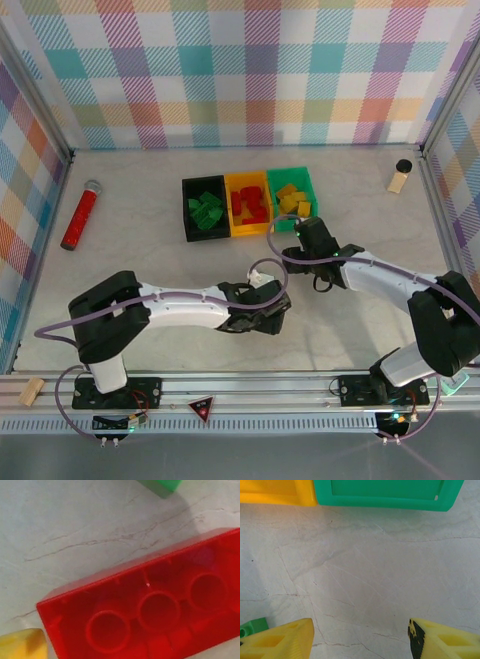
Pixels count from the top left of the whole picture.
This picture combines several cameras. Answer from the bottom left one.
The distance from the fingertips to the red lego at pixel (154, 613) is 1.8 centimetres.
